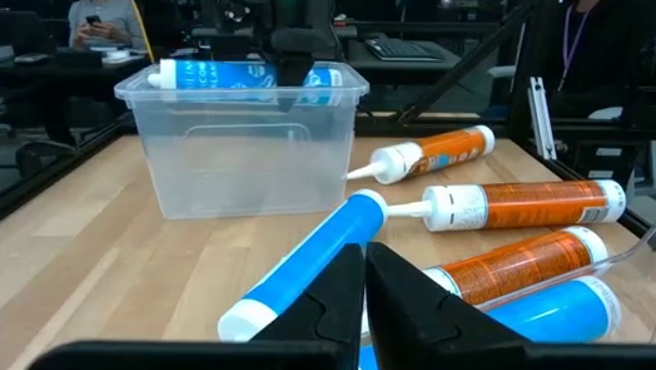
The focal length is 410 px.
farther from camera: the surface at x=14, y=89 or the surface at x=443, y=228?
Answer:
That would be the surface at x=14, y=89.
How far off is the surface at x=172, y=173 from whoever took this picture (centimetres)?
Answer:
Close to 42.6 centimetres.
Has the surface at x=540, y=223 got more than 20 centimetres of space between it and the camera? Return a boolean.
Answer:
True
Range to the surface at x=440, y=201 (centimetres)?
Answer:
I'd estimate 43.4 centimetres.
